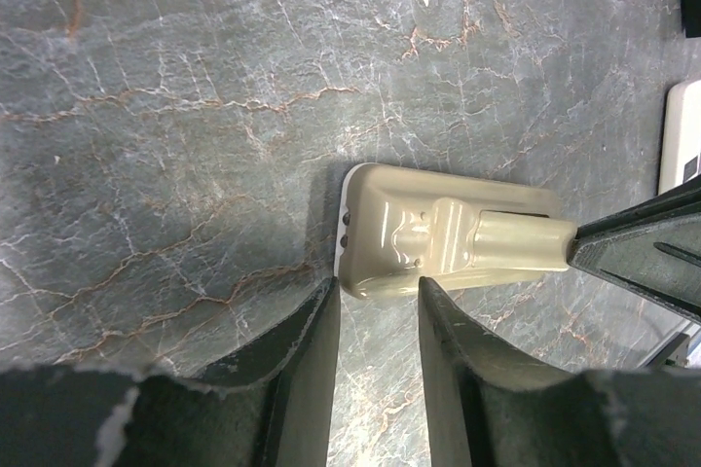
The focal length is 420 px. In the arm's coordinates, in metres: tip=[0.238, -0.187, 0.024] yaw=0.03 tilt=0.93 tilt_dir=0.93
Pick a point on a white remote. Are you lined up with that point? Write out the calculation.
White remote: pixel (687, 97)
Spot straight below the gripper: (378, 287)
Gap right in the picture ≈ 0.324 m
Gap up in the picture ≈ 0.088 m
Picture right, in the arm's axes = (cos(yaw), sin(yaw)) = (cos(0.03), sin(0.03)) = (1.000, 0.030)
Picture up, in the arm's axes = (-sin(yaw), cos(yaw)) = (-0.030, 1.000)
Move = gap right × picture right + gap up × picture up = 0.324 × (1.000, 0.030) + 0.088 × (-0.030, 1.000) = (0.321, 0.098) m
Target = tip + move = (0.238, -0.187) + (0.321, 0.098) = (0.559, -0.089) m
Distance to move = √(0.321² + 0.098²) = 0.336 m
Lined up (within 0.02 m)? 0.336 ≥ 0.02, so no
